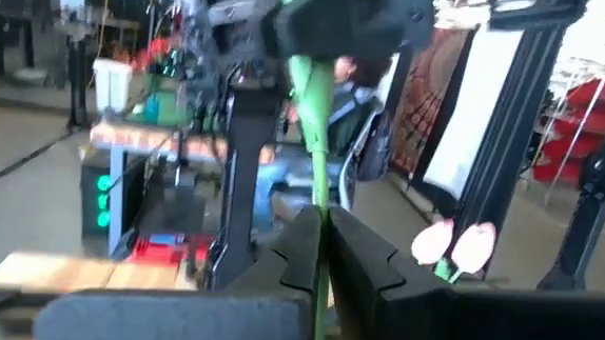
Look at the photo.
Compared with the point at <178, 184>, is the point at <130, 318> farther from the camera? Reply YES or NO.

NO

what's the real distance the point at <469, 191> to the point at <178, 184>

232 cm

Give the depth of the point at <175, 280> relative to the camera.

66 cm

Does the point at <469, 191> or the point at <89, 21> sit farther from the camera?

the point at <89, 21>

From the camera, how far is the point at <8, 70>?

414 cm

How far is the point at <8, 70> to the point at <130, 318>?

565 cm

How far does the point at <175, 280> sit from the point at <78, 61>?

415 cm

